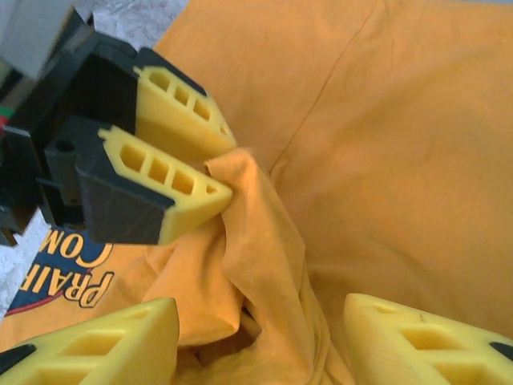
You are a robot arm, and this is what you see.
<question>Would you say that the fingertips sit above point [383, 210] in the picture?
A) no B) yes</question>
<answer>A</answer>
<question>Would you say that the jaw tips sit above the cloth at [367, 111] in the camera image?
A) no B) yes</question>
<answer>A</answer>
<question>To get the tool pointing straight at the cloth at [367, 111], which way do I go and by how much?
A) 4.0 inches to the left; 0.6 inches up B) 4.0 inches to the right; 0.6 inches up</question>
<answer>B</answer>
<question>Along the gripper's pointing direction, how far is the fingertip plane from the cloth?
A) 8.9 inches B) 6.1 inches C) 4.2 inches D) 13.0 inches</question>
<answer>A</answer>
